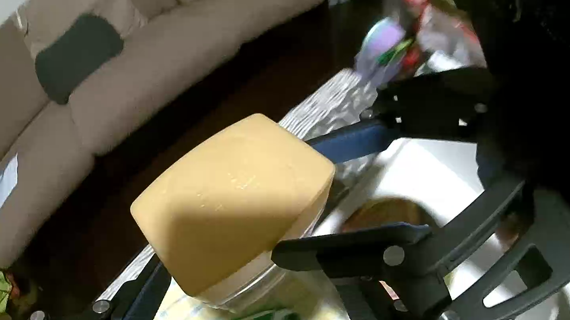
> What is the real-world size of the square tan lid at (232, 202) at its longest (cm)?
Physically, the square tan lid at (232, 202) is about 9.4 centimeters in length.
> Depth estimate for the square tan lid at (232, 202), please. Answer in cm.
In camera coordinates, the square tan lid at (232, 202) has a depth of 11.5 centimeters.
